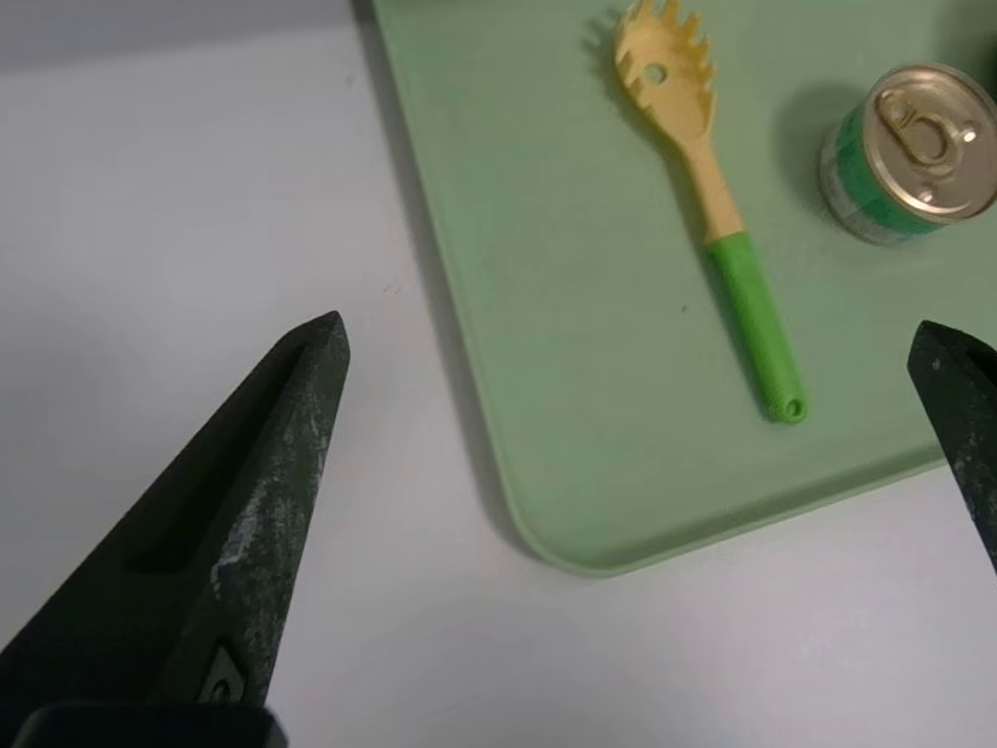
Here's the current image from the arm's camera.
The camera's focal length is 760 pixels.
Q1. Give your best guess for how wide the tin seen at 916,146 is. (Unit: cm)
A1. 7.5 cm

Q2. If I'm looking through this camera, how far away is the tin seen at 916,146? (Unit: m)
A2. 0.292 m

